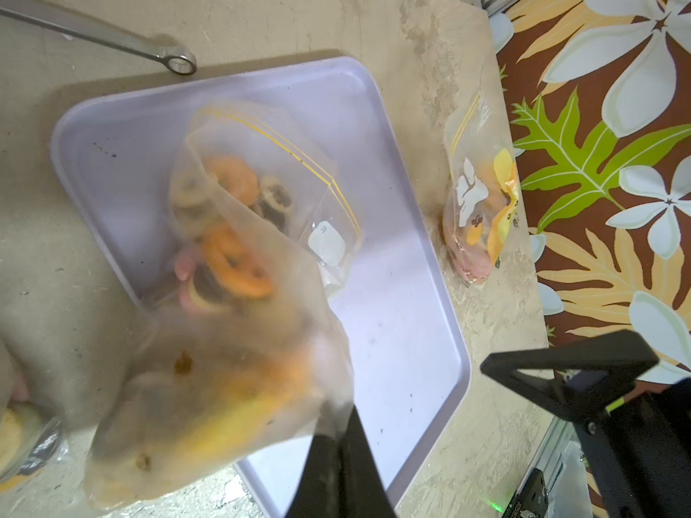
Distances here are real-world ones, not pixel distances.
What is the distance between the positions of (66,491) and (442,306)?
34.8cm

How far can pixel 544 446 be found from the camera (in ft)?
1.768

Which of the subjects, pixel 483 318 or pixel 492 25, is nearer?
pixel 483 318

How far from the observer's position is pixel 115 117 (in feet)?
0.559

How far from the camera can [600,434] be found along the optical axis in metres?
0.172

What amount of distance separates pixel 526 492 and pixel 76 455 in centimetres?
59.1

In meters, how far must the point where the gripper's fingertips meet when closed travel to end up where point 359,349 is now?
0.189

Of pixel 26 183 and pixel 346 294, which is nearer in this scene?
pixel 26 183

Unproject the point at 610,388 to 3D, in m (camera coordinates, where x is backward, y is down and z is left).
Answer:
(-0.164, 0.067, -0.145)

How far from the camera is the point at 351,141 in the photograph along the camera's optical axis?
0.286 meters

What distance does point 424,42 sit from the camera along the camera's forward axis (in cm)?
37.8

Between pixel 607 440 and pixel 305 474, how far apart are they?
0.192 m

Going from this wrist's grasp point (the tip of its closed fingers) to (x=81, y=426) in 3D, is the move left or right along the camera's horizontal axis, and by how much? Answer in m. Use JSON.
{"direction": "left", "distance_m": 0.145}

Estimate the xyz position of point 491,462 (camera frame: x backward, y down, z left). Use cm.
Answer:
(-42.8, 27.5, -21.0)

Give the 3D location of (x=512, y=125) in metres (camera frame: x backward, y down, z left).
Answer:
(-0.581, -0.247, -0.329)

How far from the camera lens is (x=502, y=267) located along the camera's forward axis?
1.562 ft

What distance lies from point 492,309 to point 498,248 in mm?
111

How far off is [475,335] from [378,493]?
40.0 centimetres

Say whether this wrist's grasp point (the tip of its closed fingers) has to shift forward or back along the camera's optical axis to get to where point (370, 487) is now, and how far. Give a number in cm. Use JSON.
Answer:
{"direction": "back", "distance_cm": 3.3}

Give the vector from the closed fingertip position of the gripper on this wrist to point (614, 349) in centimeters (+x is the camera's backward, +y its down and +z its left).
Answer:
(-6.0, -0.5, -14.3)

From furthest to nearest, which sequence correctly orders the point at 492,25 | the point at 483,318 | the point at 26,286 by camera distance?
the point at 492,25 → the point at 483,318 → the point at 26,286

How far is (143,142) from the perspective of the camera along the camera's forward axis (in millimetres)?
180

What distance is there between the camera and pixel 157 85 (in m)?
0.187

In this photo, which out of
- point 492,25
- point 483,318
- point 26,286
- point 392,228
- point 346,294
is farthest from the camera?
point 492,25

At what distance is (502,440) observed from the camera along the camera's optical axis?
44.9cm

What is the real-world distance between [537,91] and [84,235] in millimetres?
677

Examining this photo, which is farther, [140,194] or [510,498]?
[510,498]
